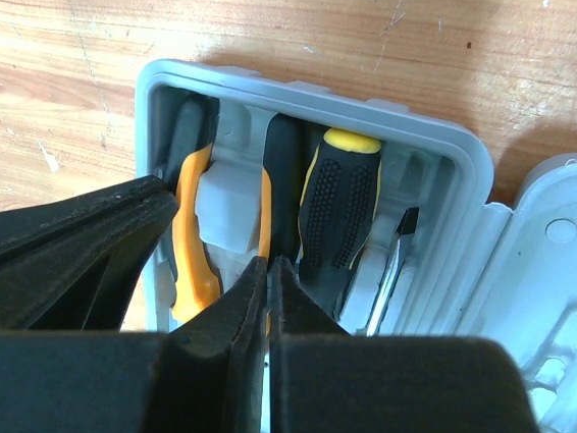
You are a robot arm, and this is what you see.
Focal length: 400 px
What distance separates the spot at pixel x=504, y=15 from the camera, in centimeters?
approximately 11.0 cm
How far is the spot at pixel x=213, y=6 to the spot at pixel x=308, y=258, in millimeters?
approximately 95 mm
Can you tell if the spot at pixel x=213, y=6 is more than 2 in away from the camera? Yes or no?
yes
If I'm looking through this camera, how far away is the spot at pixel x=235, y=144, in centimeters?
approximately 15.3 cm
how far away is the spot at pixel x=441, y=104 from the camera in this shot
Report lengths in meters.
approximately 0.126 m
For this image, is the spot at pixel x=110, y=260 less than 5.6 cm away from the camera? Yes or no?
no
